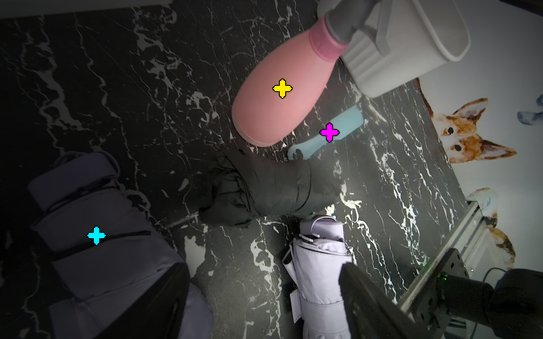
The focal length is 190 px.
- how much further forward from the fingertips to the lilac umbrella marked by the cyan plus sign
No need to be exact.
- 4 cm
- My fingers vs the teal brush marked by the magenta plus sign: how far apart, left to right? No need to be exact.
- right 10 cm
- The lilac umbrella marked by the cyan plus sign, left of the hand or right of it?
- left
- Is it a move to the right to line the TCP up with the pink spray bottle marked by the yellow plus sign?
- yes
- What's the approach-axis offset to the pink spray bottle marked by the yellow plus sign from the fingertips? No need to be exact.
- 12 cm
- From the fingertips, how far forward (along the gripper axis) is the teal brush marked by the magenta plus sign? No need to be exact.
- 23 cm
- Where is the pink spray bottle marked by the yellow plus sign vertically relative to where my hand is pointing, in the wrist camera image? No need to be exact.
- up 7 cm
